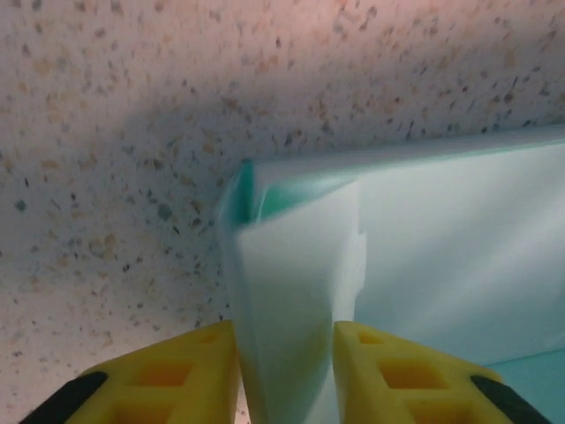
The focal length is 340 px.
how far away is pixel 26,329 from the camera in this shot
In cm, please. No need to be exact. 11 cm
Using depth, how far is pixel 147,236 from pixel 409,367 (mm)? 79 mm
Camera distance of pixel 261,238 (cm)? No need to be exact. 7 cm
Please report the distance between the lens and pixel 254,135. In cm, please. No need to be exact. 10 cm
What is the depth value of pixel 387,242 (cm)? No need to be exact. 11 cm
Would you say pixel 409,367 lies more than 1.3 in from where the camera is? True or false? true
